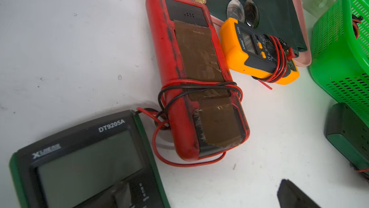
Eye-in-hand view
How far do I shift left or right to line up with the green-edged black multimeter near x=84, y=174? I need it in inches. Count right as positive.
-3.6

How far back from the lens is the dark meter near x=362, y=145? I need it in inches.
11.1

Is the dark meter near x=362, y=145 on the gripper's right or left side?
right

How far does the hand need to go straight ahead to be even with the green-edged black multimeter near x=84, y=174? I need it in inches.
0.8

